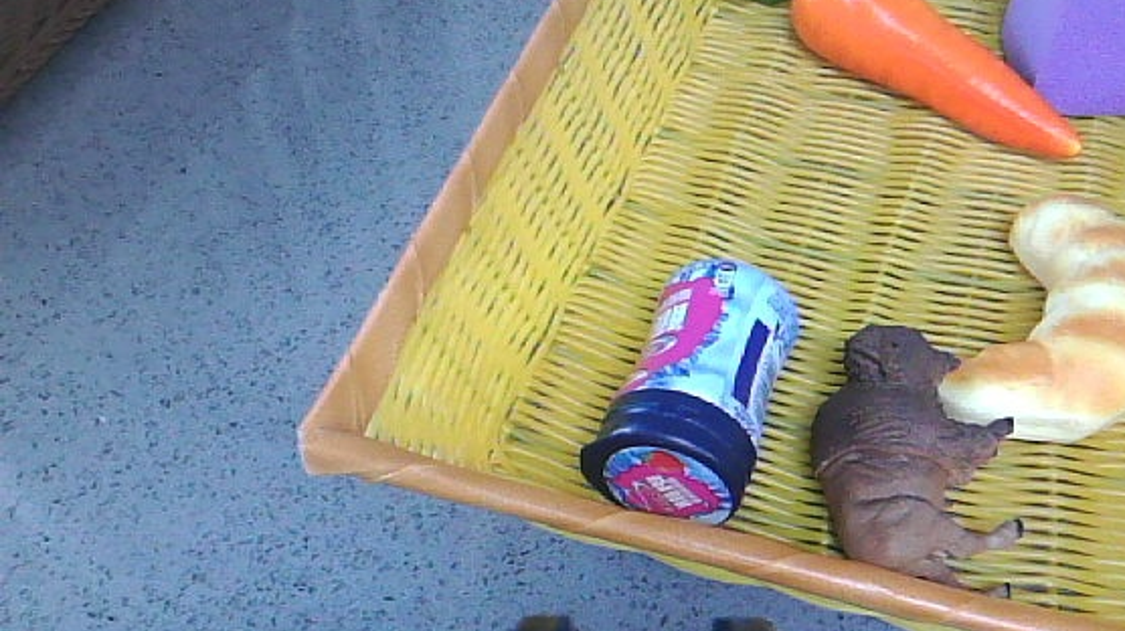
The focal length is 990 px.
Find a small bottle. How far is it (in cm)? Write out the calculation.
Location: (672, 452)
Edges: (640, 362), (761, 422)
Size in the image = sqrt((761 - 640)^2 + (422 - 362)^2) = 135 px
Real size: about 4.1 cm
Depth = focal length * real size / size in the image = 990 * 4.1 / 135 = 30.1 cm
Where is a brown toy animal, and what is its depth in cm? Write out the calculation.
Location: (887, 449)
Edges: (813, 468), (996, 447)
Size in the image = sqrt((996 - 813)^2 + (468 - 447)^2) = 184 px
Real size: about 5.7 cm
Depth = focal length * real size / size in the image = 990 * 5.7 / 184 = 30.7 cm
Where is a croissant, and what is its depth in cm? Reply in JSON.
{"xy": [1113, 340], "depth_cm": 31.9}
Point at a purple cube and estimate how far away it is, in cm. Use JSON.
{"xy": [1099, 47], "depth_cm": 40.7}
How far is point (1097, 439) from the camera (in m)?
0.338
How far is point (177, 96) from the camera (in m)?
0.443
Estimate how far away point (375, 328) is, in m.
0.275
